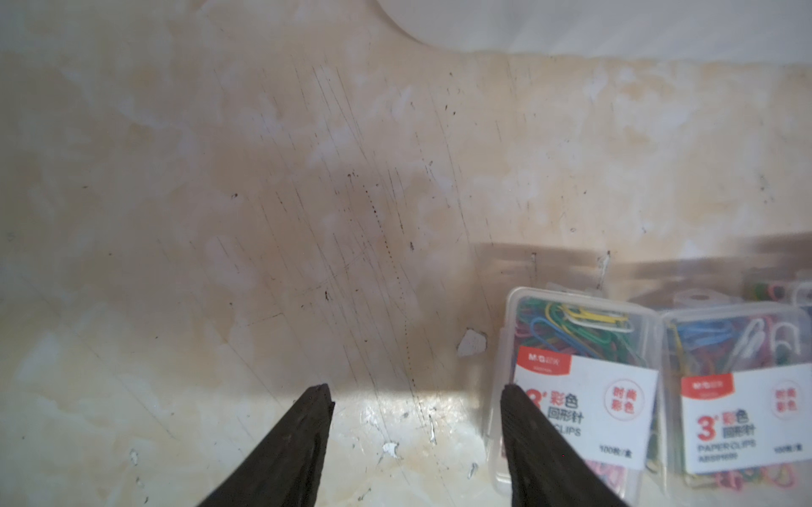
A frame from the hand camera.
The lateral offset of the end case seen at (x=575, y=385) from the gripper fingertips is 5.6 cm to the right.
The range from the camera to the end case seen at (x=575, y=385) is 9.5 cm.
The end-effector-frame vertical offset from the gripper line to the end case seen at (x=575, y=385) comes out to 0.6 cm up.
